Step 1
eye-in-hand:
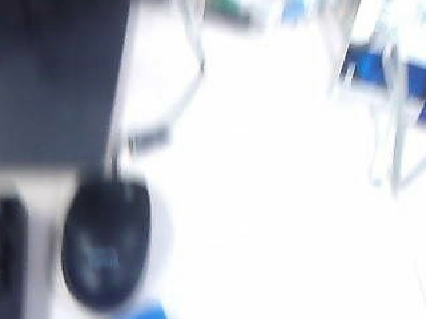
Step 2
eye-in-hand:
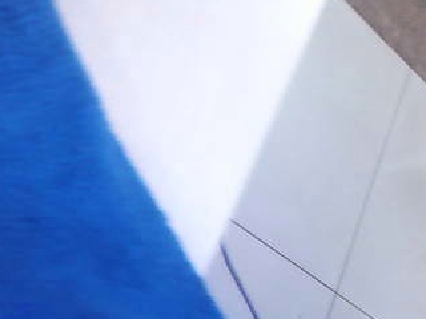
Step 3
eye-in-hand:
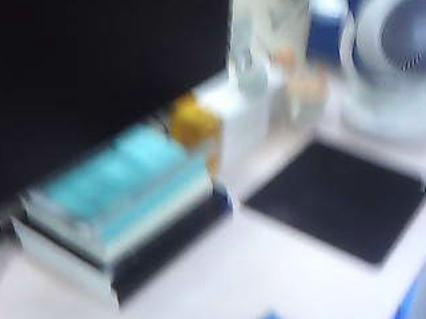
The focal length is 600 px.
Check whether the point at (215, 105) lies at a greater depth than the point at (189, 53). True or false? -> true
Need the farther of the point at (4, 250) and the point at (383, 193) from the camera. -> the point at (383, 193)
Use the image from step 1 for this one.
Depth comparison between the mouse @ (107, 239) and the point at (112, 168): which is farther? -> the point at (112, 168)
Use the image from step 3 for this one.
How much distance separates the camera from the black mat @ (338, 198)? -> 1122 millimetres
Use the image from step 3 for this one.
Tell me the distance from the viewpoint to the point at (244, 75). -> 1212 millimetres
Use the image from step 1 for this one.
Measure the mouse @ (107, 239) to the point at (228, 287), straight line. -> 93 millimetres
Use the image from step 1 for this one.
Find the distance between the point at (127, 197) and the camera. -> 432 millimetres
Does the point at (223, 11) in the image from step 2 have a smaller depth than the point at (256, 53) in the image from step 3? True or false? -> true
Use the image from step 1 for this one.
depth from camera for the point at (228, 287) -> 428 millimetres
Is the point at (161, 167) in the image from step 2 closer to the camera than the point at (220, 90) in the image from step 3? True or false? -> true
